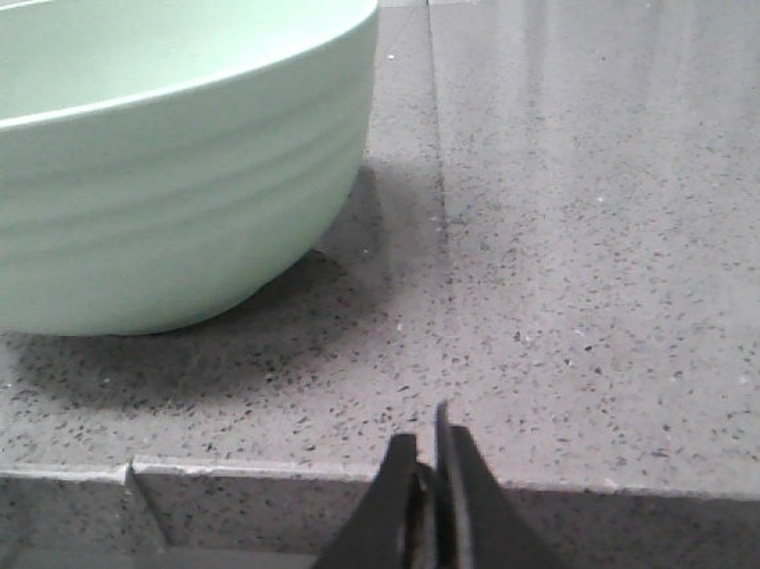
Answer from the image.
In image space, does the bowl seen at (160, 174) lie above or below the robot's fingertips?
above
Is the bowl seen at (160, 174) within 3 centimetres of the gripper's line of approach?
no
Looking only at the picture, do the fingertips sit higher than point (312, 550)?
yes
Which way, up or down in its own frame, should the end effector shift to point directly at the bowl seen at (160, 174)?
up
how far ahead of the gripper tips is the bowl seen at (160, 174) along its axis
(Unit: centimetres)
around 7 centimetres
